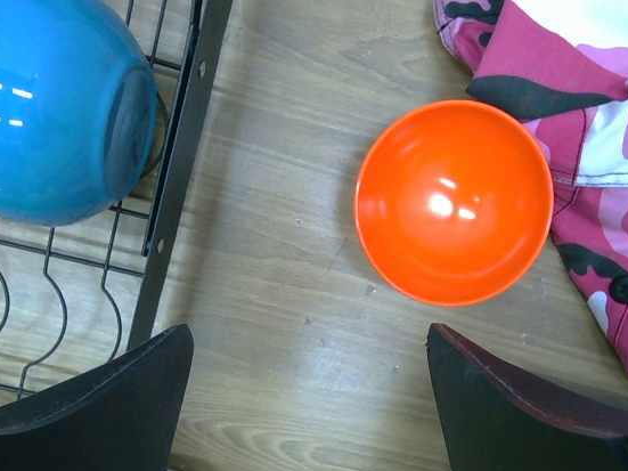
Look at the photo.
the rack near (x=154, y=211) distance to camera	23.4 cm
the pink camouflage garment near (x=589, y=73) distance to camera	24.3 cm
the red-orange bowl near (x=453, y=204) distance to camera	27.2 cm
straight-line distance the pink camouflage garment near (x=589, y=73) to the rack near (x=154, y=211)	24.8 cm
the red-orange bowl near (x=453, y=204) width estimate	11.1 cm
